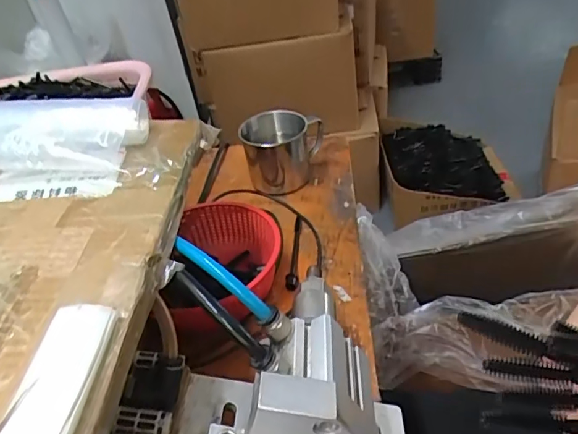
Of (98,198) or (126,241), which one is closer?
(126,241)

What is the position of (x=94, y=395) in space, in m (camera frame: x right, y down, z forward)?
(-0.078, 0.072, 0.194)

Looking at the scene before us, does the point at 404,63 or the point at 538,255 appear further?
the point at 404,63

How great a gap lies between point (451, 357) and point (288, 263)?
0.386 metres

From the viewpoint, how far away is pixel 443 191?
1521mm

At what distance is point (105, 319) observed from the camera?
0.215m

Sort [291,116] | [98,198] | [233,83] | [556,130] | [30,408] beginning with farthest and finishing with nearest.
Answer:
[233,83] → [556,130] → [291,116] → [98,198] → [30,408]

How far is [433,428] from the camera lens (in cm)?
50.7

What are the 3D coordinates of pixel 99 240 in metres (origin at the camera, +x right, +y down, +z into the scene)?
(-0.106, 0.013, 0.269)

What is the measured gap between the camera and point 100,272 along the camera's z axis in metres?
0.247

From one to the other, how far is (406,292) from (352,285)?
358 mm

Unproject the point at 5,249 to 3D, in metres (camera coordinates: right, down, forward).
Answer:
(-0.159, 0.018, 0.271)

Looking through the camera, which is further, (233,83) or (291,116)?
(233,83)

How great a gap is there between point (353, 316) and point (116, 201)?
0.203 metres

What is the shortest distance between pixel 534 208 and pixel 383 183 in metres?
0.729

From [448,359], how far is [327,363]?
521 mm

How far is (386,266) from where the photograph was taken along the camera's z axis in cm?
79.5

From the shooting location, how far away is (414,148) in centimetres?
162.2

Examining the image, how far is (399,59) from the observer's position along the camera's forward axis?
225.3 cm

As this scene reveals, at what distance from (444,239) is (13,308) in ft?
2.722

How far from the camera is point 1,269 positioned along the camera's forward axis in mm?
258

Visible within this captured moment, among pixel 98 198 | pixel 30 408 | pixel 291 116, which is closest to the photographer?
pixel 30 408

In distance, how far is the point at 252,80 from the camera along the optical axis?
1.379 m
